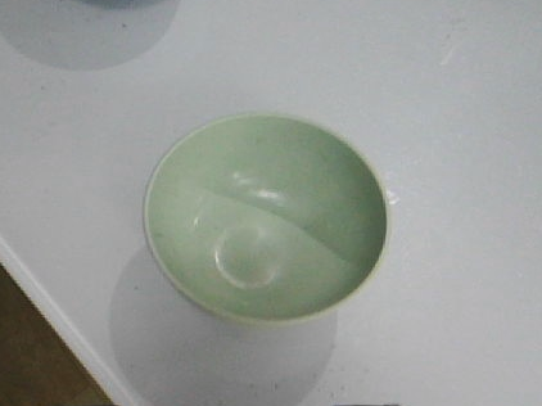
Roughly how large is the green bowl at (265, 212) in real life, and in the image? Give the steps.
Real span ≈ 12.9 cm
Edges: (145, 218), (385, 218)
Span in the image = 385 - 145 = 240 px
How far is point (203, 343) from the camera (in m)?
0.378
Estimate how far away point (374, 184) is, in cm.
34.9
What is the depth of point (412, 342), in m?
0.382
